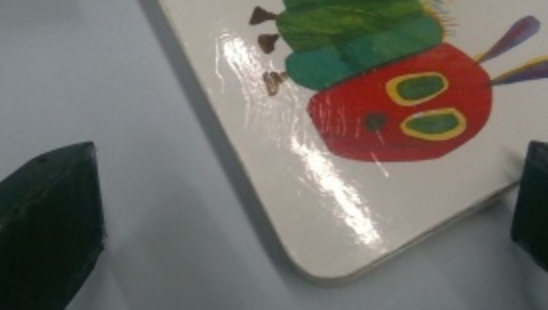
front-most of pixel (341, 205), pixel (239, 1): pixel (341, 205)
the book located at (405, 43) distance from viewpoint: 0.117 metres
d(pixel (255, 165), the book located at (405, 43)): 0.053 metres
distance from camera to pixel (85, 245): 0.080 metres
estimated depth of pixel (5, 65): 0.129 metres
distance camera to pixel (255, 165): 0.105 metres
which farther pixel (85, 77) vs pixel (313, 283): pixel (85, 77)
